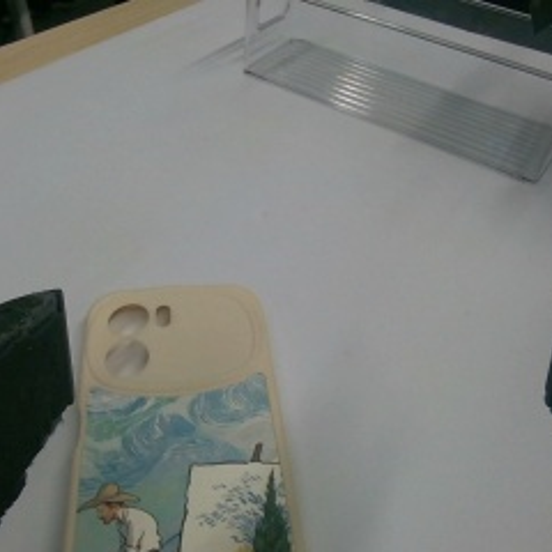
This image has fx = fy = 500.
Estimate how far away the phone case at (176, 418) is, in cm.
20.0
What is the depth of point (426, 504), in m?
0.194
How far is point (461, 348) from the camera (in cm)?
24.8
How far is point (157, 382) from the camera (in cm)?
20.9
